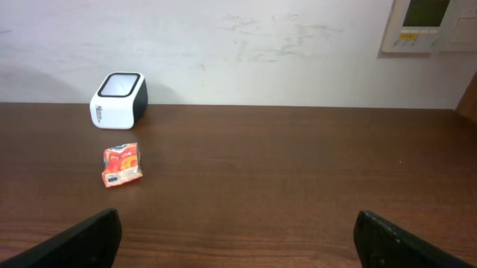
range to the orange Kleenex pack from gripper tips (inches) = 12.1
